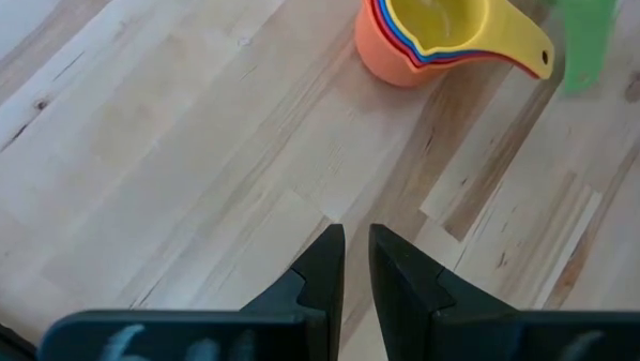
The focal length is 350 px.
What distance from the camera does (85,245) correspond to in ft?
0.744

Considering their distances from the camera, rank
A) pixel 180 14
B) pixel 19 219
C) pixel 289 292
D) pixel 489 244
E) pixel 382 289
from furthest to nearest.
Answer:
pixel 489 244
pixel 180 14
pixel 19 219
pixel 382 289
pixel 289 292

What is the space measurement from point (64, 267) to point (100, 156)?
74mm

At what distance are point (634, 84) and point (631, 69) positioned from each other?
0.015 metres

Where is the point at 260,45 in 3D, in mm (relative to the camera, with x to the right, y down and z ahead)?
(-44, -101, 260)

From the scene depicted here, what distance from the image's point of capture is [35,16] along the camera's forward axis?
0.236 metres

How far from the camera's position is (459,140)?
280mm

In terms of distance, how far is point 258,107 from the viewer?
255 millimetres

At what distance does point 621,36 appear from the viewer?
0.319m

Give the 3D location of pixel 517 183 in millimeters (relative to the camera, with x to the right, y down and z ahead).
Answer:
(165, 3, 285)

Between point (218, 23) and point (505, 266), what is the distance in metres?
0.292

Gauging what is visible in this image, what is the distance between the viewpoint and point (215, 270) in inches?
9.38

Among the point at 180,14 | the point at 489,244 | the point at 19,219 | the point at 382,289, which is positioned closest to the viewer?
the point at 382,289

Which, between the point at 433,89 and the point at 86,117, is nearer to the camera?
the point at 86,117

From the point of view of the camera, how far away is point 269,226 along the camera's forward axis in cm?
24.7

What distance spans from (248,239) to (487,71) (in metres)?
0.240

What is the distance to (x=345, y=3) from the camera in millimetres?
275

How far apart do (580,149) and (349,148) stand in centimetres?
21.1

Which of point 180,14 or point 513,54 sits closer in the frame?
point 513,54

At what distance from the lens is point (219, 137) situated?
24.8 centimetres

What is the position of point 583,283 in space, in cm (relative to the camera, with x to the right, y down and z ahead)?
(22.4, 8.7, 28.5)

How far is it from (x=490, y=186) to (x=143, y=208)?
0.263 meters

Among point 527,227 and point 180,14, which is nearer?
point 180,14
